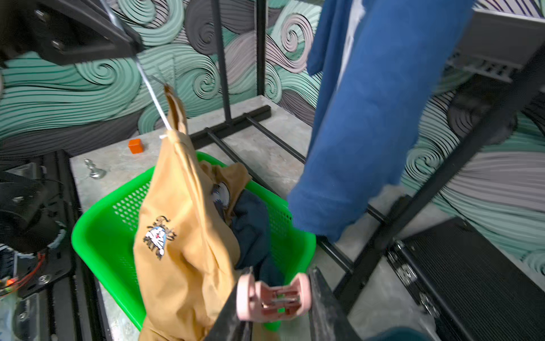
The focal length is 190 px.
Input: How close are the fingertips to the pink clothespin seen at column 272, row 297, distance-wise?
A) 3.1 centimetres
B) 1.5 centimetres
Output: B) 1.5 centimetres
